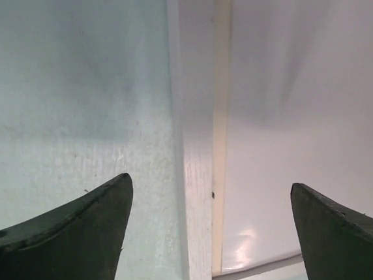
the white sheet @ (340, 130) side relative to gripper (left/right): right
the white sheet @ (340, 130) approach depth from the jaw tips: 69 millimeters
